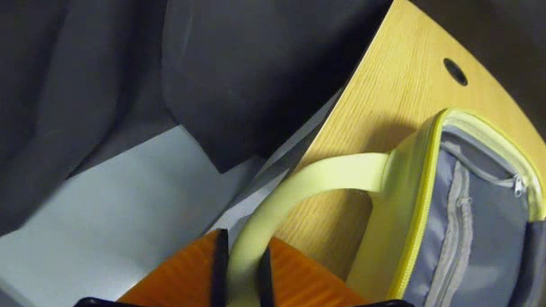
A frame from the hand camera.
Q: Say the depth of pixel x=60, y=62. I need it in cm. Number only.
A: 33.0
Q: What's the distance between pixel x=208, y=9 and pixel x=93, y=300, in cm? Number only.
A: 51.3
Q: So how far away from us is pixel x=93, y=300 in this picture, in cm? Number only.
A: 6.6
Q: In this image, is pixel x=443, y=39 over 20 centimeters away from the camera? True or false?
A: True.
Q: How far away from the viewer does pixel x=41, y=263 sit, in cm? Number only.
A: 52.7
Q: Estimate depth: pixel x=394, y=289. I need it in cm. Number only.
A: 10.4
